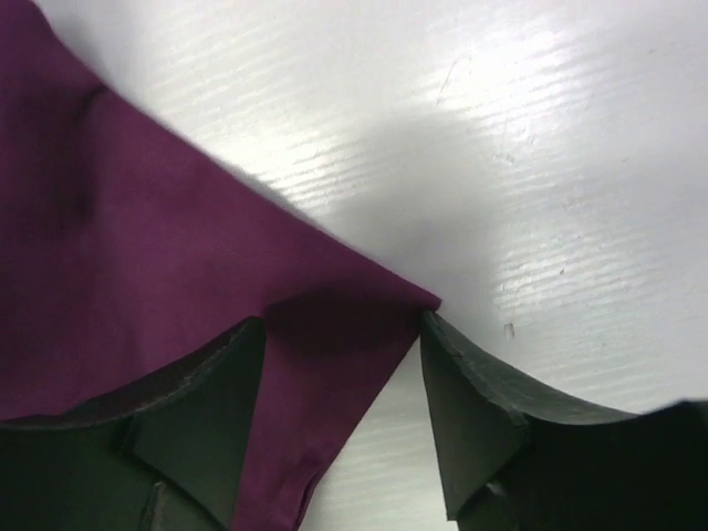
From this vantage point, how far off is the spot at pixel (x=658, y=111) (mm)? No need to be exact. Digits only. 120
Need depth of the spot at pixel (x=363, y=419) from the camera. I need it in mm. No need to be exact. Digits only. 163
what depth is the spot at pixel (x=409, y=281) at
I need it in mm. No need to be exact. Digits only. 146
